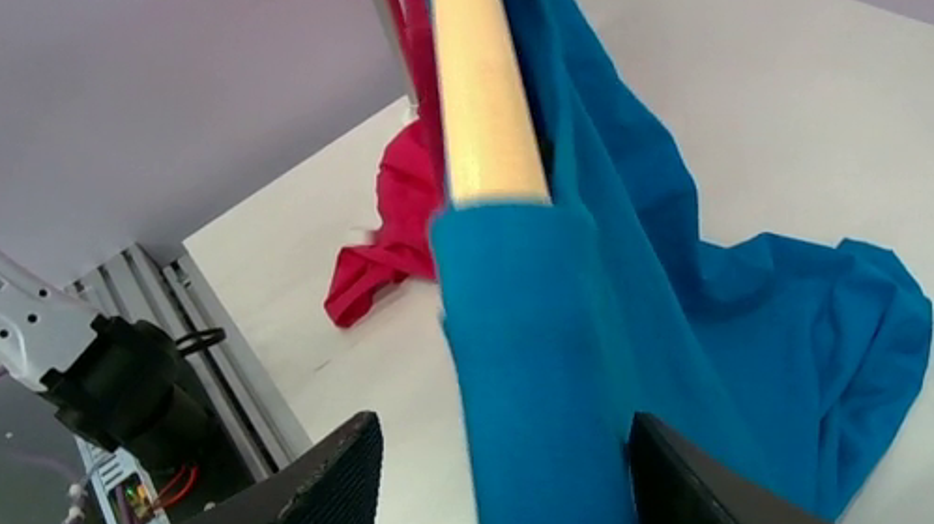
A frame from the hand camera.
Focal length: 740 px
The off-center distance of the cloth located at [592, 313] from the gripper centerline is 0.014 metres to the right.
